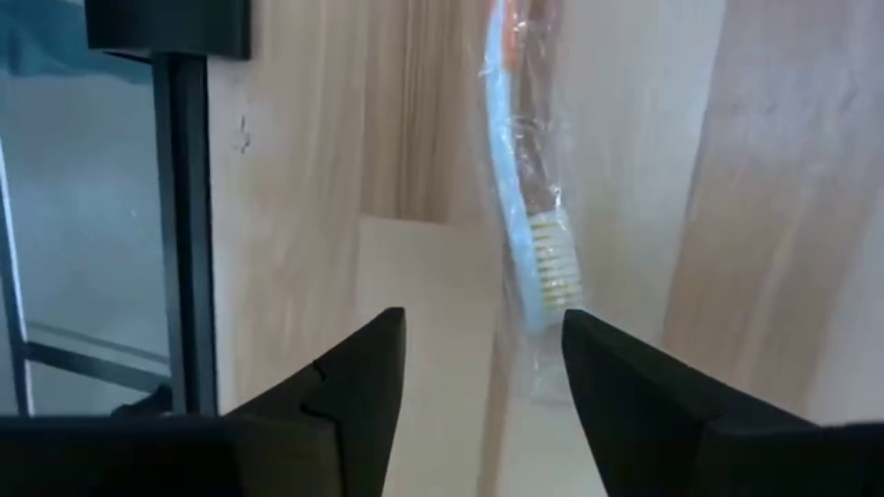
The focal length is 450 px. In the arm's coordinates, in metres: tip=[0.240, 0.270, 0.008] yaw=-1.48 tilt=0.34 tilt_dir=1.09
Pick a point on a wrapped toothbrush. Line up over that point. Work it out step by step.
Wrapped toothbrush: at (532, 207)
Going straight down, the gripper lands at: (498, 304)
Gap right in the picture ≈ 0.008 m
Gap up in the picture ≈ 0.027 m
Picture right, in the arm's axes = (cos(yaw), sin(yaw)) = (cos(-1.48), sin(-1.48)) = (0.091, -0.996)
Picture up, in the arm's axes = (-sin(yaw), cos(yaw)) = (0.996, 0.091)
Move = gap right × picture right + gap up × picture up = 0.008 × (0.091, -0.996) + 0.027 × (0.996, 0.091) = (0.028, -0.006) m
New position = tip + move = (0.240, 0.270) + (0.028, -0.006) = (0.268, 0.264) m
Length of the move = √(0.028² + (-0.006)²) = 0.029 m
Lined up before the move (within 0.02 m)? 0.029 ≥ 0.02, so no
